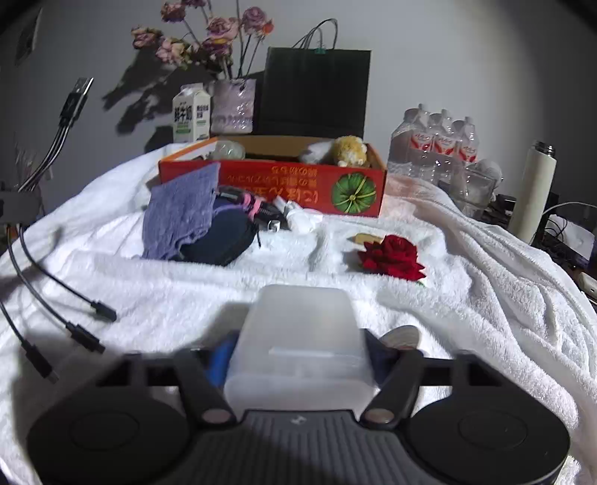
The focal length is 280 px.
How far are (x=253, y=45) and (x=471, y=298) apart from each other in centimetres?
80.2

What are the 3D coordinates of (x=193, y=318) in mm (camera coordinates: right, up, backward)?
(-80, -37, -195)

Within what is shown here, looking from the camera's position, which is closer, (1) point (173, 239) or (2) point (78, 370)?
(2) point (78, 370)

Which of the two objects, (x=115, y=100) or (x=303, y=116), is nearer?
(x=303, y=116)

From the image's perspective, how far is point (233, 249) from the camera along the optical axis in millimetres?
235

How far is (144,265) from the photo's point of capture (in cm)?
23.0

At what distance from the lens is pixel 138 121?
78.4 centimetres

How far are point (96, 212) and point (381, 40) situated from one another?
0.75 m

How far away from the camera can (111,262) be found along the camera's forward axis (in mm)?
236

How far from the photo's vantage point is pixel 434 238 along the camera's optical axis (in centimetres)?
32.5

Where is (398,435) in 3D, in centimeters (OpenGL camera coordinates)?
(2.1, -3.5, -4.9)

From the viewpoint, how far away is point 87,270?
233 millimetres

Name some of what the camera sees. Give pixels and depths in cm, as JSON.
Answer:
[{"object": "white milk carton", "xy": [191, 114], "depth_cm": 57.1}, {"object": "black paper bag", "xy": [315, 91], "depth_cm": 54.8}]

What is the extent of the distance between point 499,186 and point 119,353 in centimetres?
87.5

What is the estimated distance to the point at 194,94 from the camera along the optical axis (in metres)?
0.55

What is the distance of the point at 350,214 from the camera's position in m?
0.37

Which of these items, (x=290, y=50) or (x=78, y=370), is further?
(x=290, y=50)

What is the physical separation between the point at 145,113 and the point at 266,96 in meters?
0.53
